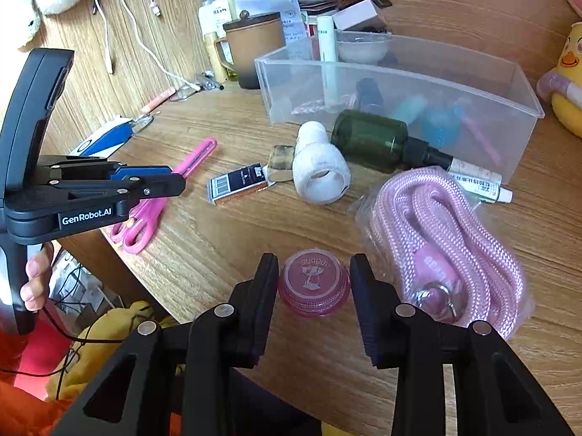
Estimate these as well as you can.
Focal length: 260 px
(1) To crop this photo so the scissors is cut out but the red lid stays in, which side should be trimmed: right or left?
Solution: left
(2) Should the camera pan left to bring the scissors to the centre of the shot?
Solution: yes
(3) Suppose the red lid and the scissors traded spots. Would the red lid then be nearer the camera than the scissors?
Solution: no
